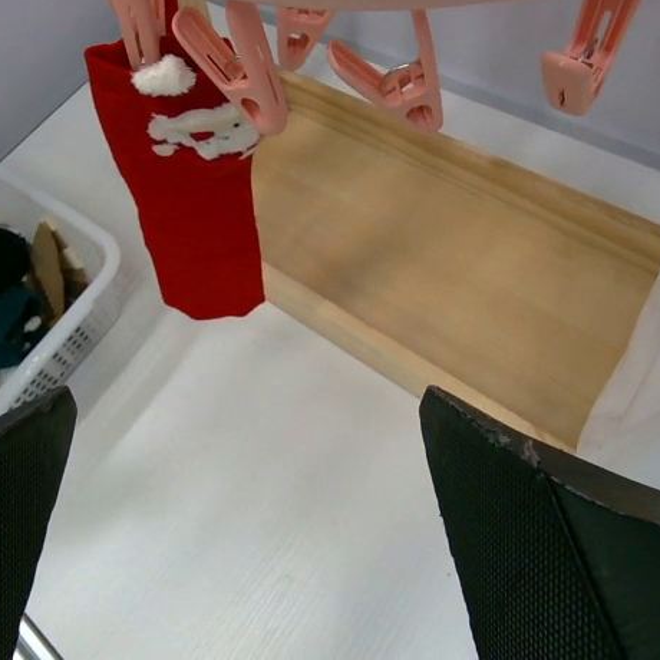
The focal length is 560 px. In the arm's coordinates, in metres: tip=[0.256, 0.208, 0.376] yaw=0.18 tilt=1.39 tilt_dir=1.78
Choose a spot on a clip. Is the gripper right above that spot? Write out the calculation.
Clip: pixel (246, 75)
Going straight down, the gripper lands at: (327, 557)
Offset right in the image: about -0.003 m
Offset up in the image: about 0.139 m
Image right, in the arm's axes = (cos(yaw), sin(yaw)) = (cos(0.18), sin(0.18)) = (0.984, 0.179)
Image up, in the arm's axes = (-sin(yaw), cos(yaw)) = (-0.179, 0.984)
Move = offset right * image right + offset up * image up = -0.003 * (0.984, 0.179) + 0.139 * (-0.179, 0.984) = (-0.028, 0.136) m
Goal = tip + move = (0.256, 0.208) + (-0.028, 0.136) = (0.228, 0.344) m
Length of the move = sqrt((-0.028)^2 + 0.136^2) = 0.139 m
Lined up (within 0.02 m)? 0.139 >= 0.02, so no
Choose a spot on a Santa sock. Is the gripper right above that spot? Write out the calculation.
Santa sock: pixel (181, 144)
Going straight down, the gripper lands at: (327, 557)
Offset right in the image: about -0.043 m
Offset up in the image: about 0.151 m
Image right, in the arm's axes = (cos(yaw), sin(yaw)) = (cos(0.18), sin(0.18)) = (0.984, 0.179)
Image up, in the arm's axes = (-sin(yaw), cos(yaw)) = (-0.179, 0.984)
Move = offset right * image right + offset up * image up = -0.043 * (0.984, 0.179) + 0.151 * (-0.179, 0.984) = (-0.069, 0.141) m
Goal = tip + move = (0.256, 0.208) + (-0.069, 0.141) = (0.187, 0.349) m
Length of the move = sqrt((-0.069)^2 + 0.141^2) = 0.157 m
Lined up (within 0.02 m)? 0.157 >= 0.02, so no
